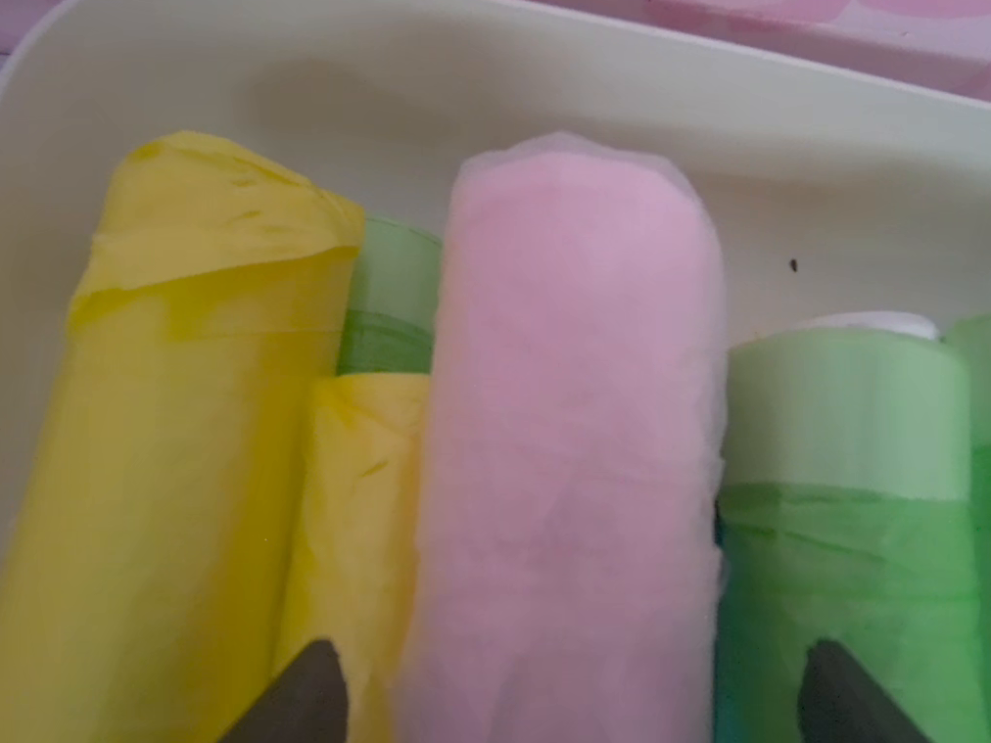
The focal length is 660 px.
Prompt: Given the gripper's current pointing direction, how far ahead of the fingertips is the storage box at 890,196?
Response: 15.8 cm

Prompt: what move, relative to the hand itself, reaches the pink roll at 564,625
Response: 0.1 cm left; 1.2 cm up; 0.2 cm back

Prompt: Tell me the horizontal and vertical moves to align the end effector with the storage box at 890,196.
Response: 11.1 cm right; 1.6 cm up

Prompt: What's the camera's distance to the yellow roll at 126,649?
Response: 10.6 cm

Prompt: How far laterally do the gripper fingers have to travel to be aligned with the yellow roll at 126,649?
Response: 7.2 cm left

